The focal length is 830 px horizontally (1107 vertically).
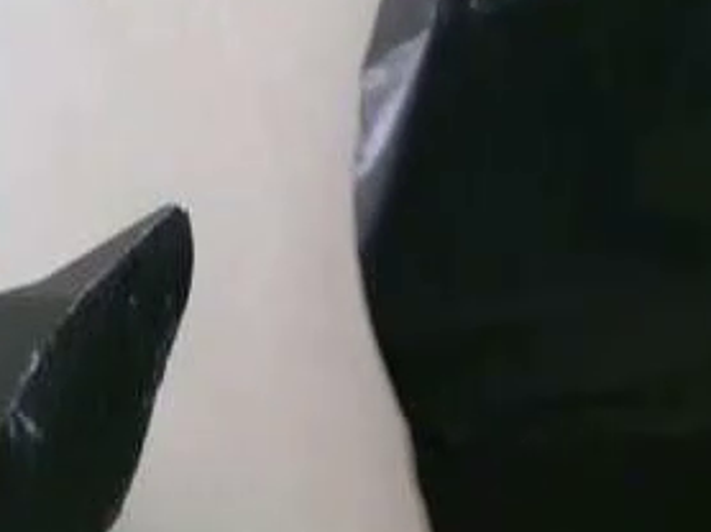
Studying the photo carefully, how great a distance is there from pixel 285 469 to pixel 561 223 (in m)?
0.303

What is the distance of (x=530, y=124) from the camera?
353 mm

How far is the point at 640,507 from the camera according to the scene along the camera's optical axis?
0.384 meters

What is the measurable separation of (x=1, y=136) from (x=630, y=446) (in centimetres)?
47.6

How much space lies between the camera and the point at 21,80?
1.976 feet

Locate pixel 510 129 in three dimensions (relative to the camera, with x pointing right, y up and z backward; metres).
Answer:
(0.068, 0.045, -0.359)

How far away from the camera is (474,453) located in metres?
0.415

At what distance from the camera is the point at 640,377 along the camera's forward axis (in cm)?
36.1

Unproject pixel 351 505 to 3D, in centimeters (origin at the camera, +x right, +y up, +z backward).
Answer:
(-0.1, -12.2, -58.1)

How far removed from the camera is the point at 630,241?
0.344m

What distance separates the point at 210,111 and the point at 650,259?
11.67 inches

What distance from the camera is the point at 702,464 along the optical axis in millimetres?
361

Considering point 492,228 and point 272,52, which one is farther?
point 272,52

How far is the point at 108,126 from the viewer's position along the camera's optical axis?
1.893ft

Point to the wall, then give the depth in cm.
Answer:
[257, 443], 60.5 cm

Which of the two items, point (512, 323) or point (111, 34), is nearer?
point (512, 323)

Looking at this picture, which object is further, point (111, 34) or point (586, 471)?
point (111, 34)

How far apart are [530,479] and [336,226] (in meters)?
0.176
